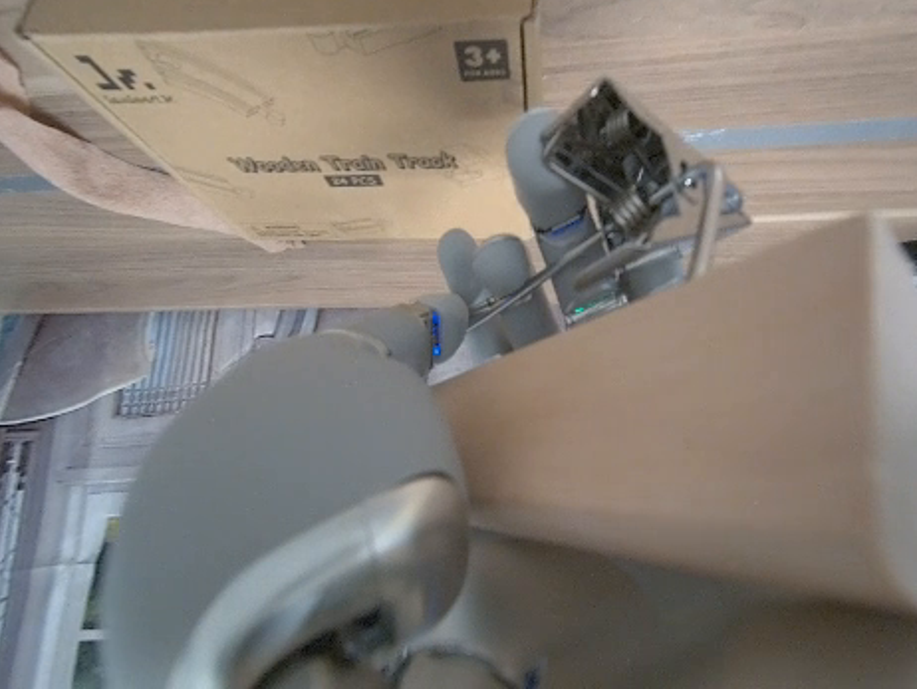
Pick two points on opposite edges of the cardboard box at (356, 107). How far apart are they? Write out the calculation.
True size ≈ 20.0 cm
Edge pixels: (96, 107), (526, 107)
Apparent size = 526 − 96 = 430 px
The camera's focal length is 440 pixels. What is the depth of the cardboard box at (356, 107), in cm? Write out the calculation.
Distance = focal length × true size / apparent size = 440 × 20.0 / 430 = 20.5 cm
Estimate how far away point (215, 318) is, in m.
0.632
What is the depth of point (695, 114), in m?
0.290
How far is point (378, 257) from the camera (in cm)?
47.0
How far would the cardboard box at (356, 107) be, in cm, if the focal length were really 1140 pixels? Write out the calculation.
Distance = focal length × true size / apparent size = 1140 × 20.0 / 430 = 53.0 cm
